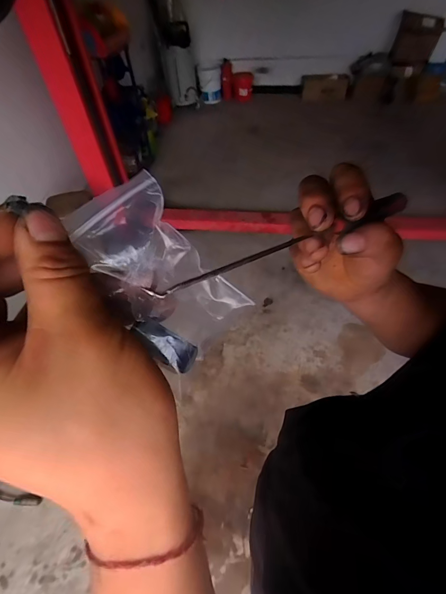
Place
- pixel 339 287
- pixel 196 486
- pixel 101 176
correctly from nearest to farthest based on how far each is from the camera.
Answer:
pixel 339 287, pixel 196 486, pixel 101 176

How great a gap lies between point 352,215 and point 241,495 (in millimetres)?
1400

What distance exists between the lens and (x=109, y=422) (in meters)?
0.110

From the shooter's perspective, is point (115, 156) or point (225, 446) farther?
point (115, 156)

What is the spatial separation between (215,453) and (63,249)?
141.7 centimetres

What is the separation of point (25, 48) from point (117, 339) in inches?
86.00

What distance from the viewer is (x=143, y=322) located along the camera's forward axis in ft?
0.475

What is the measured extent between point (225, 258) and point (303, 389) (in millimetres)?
1130

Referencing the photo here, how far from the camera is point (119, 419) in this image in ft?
0.367

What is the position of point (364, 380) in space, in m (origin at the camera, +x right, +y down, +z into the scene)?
(0.726, 0.430, 1.597)

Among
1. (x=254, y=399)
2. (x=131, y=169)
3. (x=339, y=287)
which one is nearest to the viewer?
(x=339, y=287)

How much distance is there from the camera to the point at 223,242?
2333 mm

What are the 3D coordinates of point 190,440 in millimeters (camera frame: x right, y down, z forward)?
(-142, 625, 1354)

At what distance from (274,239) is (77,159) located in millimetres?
1521

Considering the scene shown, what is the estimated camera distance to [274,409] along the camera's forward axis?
147.0 cm

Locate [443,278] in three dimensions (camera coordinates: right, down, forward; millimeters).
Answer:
(1575, -130, 2224)

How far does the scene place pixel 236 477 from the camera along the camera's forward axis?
133.0 centimetres

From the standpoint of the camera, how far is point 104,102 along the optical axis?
7.366 ft

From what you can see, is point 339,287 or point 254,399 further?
point 254,399

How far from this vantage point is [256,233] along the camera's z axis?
234.0 cm

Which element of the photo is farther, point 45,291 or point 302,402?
point 302,402

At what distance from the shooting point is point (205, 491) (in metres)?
1.285

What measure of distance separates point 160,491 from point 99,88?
2686 mm
